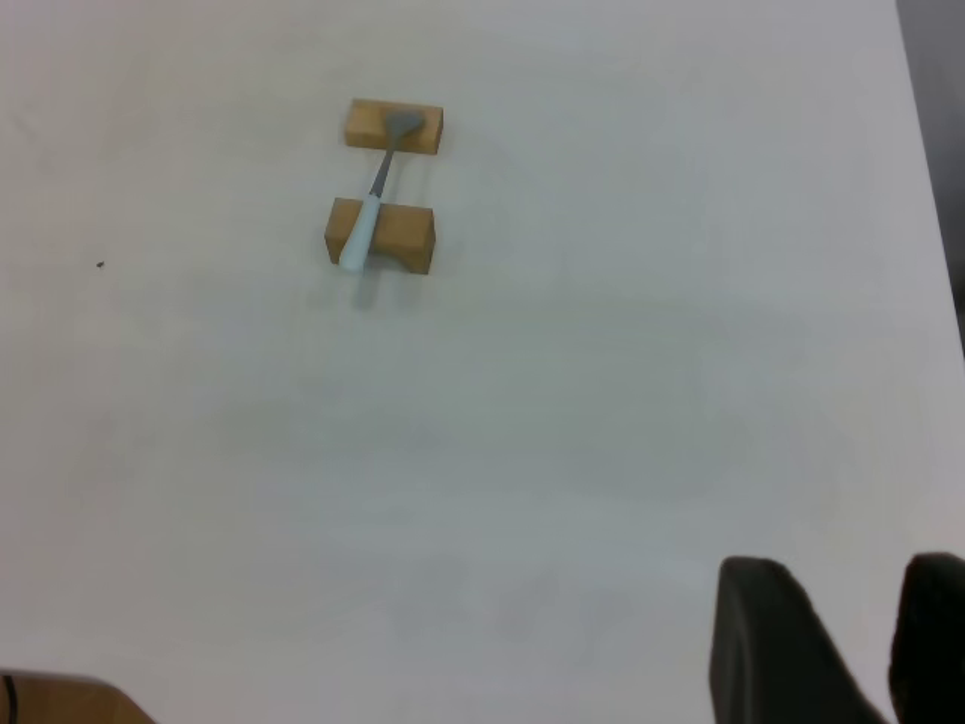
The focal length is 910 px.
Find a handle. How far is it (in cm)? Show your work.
Position in the image: (353, 255)
Opposite edges: (348, 268), (379, 198)
Apparent size = √((379 − 348)² + (268 − 198)²) = 77 px
Actual size ≈ 4.7 cm
Distance from the camera = focal length × actual size ÷ apparent size = 910 × 4.7 ÷ 77 = 55.5 cm
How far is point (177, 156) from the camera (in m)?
0.618
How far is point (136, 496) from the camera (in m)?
0.499
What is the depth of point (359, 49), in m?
0.665
